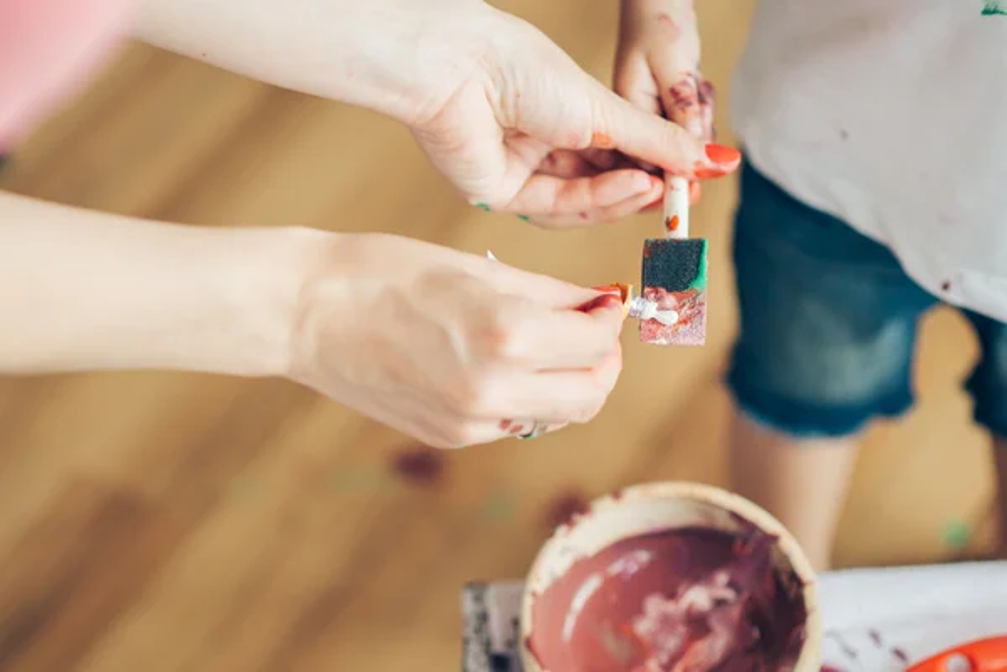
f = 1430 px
Q1. How much distance separates the camera from the foam paint brush located at (675,278)? I need it in inches.
A1. 13.8 inches.

